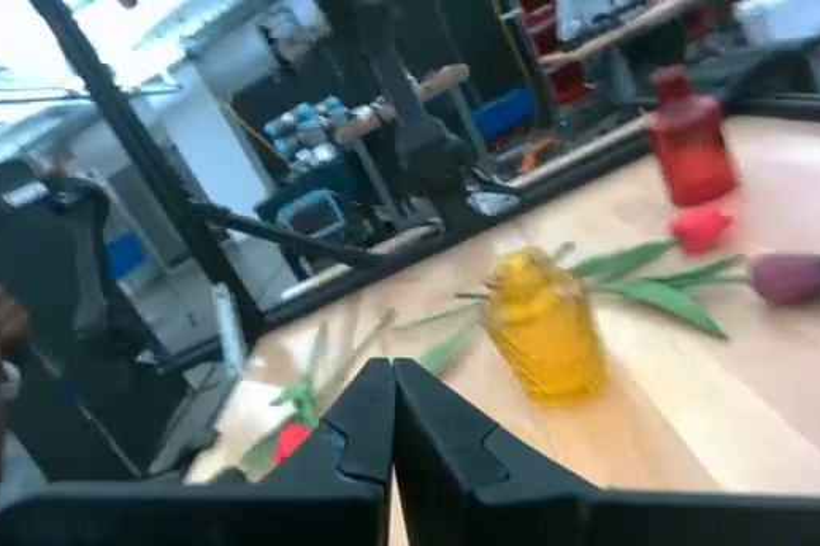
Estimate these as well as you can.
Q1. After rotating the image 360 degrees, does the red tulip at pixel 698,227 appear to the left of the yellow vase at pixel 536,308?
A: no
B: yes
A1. A

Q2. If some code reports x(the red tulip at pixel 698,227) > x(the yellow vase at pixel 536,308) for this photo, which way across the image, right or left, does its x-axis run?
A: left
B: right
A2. B

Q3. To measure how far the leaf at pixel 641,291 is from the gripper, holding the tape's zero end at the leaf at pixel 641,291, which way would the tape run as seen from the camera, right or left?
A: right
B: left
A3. B

